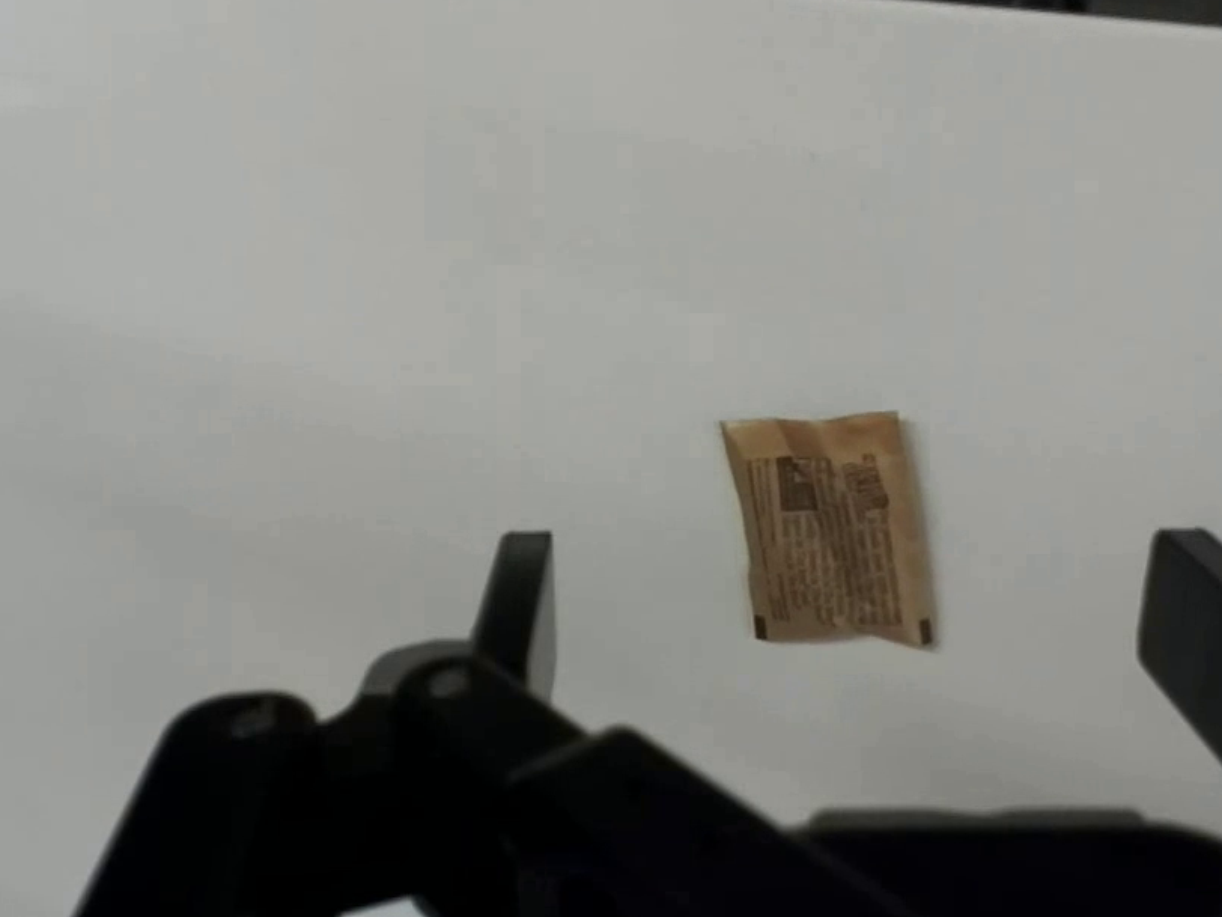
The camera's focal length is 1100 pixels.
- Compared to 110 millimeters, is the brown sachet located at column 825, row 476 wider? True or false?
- False
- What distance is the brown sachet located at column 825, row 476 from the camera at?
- 28.2 centimeters
